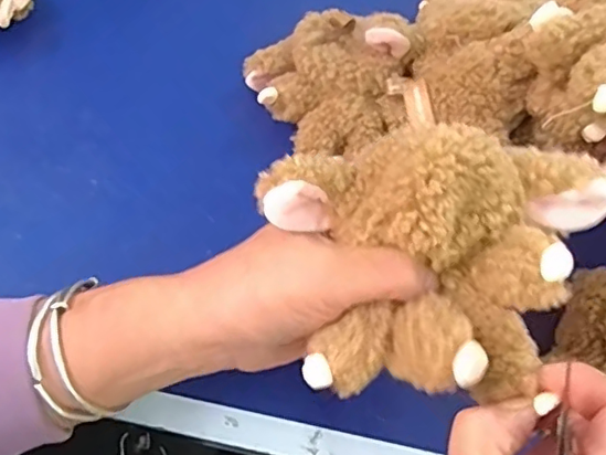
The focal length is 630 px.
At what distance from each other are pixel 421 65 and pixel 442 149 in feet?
0.544

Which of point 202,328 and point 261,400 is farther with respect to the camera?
point 261,400

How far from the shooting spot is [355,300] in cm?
26.2

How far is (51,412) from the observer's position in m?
0.291

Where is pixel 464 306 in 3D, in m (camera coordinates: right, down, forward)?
(0.067, 0.033, 0.261)

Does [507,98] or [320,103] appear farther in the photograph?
[320,103]

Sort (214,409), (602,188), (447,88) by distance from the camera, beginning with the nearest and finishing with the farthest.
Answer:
(602,188), (214,409), (447,88)

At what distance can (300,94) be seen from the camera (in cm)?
40.3

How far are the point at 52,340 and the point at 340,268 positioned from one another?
0.136m

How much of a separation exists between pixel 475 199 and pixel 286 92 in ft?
0.610

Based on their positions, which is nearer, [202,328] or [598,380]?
[598,380]

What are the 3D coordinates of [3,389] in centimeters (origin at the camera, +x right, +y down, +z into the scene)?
(-13.3, 7.2, 27.5)

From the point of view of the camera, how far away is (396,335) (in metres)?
0.256

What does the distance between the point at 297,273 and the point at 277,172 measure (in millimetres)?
43

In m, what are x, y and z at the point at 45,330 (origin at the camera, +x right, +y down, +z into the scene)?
(-0.118, 0.048, 0.285)

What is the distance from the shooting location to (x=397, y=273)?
25.8 centimetres

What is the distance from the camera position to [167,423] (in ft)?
1.084

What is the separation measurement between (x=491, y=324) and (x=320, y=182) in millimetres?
91

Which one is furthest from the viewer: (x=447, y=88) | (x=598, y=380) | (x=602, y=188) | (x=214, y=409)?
(x=447, y=88)

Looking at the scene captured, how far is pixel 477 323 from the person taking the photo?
0.258 meters

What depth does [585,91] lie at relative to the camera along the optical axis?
30.5 centimetres

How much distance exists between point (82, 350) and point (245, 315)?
0.078m

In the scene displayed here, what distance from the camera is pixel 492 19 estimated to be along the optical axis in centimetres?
36.1
